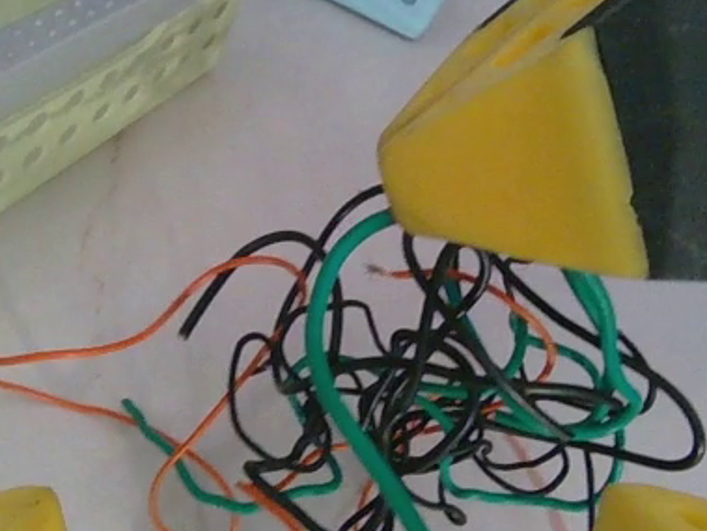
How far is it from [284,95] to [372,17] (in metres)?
0.077

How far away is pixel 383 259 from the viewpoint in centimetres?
27.7

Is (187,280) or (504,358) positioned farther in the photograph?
(504,358)

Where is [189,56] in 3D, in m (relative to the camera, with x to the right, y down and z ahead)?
(-0.060, -0.076, 0.262)

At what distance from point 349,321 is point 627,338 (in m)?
0.124

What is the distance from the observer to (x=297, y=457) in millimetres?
212

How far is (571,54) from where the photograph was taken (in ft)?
0.300

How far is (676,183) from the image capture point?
0.320 ft

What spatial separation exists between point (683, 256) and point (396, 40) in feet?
0.917

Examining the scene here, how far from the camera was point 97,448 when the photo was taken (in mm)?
200

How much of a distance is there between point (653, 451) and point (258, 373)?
151 mm

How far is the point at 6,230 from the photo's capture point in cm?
22.3

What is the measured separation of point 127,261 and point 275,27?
0.482 feet

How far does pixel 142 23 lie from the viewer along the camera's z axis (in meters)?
0.189

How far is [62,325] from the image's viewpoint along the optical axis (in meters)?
0.214

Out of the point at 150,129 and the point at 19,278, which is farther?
the point at 150,129

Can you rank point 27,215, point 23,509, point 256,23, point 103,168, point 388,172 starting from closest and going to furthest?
point 23,509 < point 388,172 < point 27,215 < point 103,168 < point 256,23

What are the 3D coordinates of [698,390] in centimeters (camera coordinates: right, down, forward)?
(13.9, 5.0, 30.3)

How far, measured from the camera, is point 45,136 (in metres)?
0.212

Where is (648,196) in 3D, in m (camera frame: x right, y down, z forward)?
(0.039, -0.009, 0.098)

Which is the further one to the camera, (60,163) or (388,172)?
(60,163)

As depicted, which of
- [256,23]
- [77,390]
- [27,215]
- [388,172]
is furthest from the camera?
[256,23]
